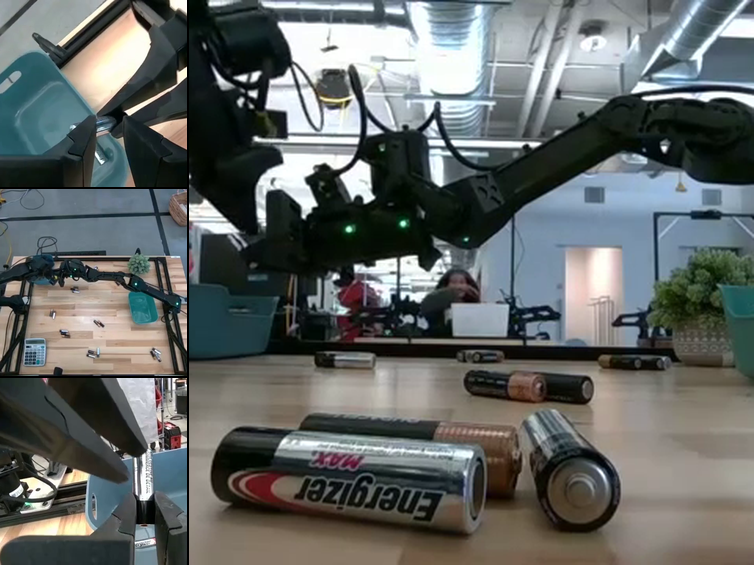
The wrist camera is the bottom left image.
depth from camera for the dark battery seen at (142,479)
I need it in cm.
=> 10.5 centimetres.
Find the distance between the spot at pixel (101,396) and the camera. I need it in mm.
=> 90 millimetres.
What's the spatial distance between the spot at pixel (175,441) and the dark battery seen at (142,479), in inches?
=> 86.7 inches.
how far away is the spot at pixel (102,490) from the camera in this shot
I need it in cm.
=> 25.2 centimetres.
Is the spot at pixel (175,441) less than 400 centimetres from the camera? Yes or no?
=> Yes.
